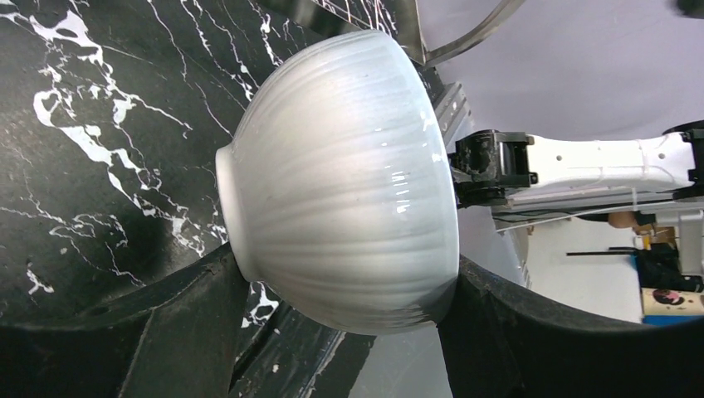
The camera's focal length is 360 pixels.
Input: Is the width of the white ribbed bowl above 20 centimeters? True or false?
Output: False.
Input: Tell me the distance from the viewpoint to the white ribbed bowl. (in cm)
Output: Around 9.5 centimeters.
